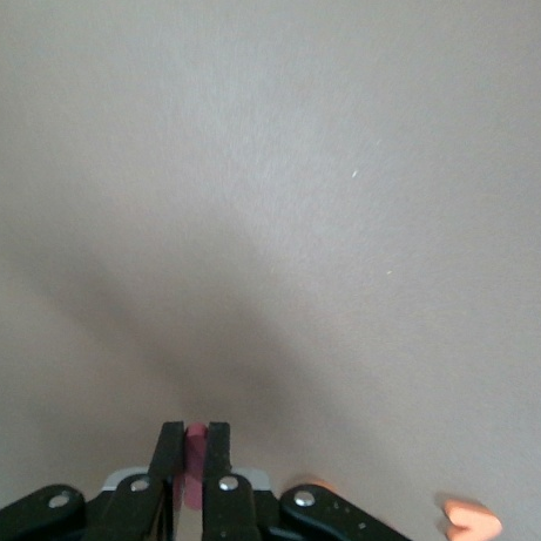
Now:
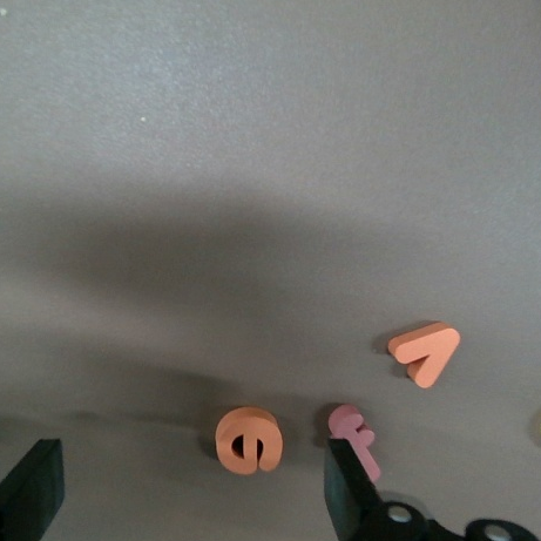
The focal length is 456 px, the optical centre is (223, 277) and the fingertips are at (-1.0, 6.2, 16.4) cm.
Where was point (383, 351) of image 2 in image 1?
[439, 505]
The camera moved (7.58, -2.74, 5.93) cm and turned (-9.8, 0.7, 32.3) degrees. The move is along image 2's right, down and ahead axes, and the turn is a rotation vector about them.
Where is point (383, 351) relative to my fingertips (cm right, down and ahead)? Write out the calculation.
Same point in image 1: (439, 505)
Lens distortion: small
Corrected for the turn = (439, 505) rotated by (9.8, -0.7, -32.3) degrees = (487, 279)
Parallax in x = 487 - 383 = 104 px
Pixels from centre = 487 - 223 = 264 px
Depth = (focal length · move right - pixels from centre · move ahead) / parallax = (456 · 7.58 - 264 · 5.93) / 104 = (3456.48 - 1565.52) / 104 = 1890.96 / 104 = 18.2 cm
Right of the camera = (x - centre x) · depth / focal length = (383 - 223) · 18.2 / 456 = 6.4 cm
Down from the camera = (y - centre y) · depth / focal length = (351 - 277) · 18.2 / 456 = 3.0 cm
Offset = (right, down, depth) - fingertips = (6.4, 3.0, 18.2) - (-1.0, 6.2, 16.4) = (7.4, -3.2, 1.8) cm
If I closed now, would that point be between the fingertips? no
